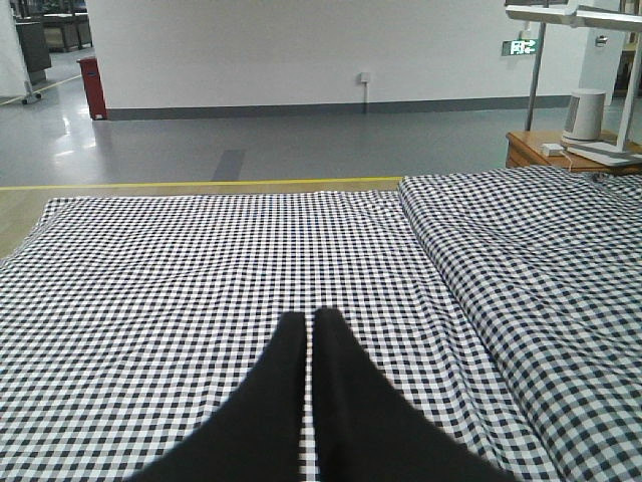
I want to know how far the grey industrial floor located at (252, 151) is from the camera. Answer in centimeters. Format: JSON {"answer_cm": 372.0}
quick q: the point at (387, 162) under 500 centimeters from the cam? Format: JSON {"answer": true}
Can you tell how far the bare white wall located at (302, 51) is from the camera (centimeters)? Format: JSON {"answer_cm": 445.0}
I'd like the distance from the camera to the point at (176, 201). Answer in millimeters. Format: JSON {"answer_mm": 1463}
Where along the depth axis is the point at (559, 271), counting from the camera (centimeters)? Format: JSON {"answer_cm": 88.9}
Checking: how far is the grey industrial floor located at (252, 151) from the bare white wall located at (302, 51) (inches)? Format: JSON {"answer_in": 50.4}
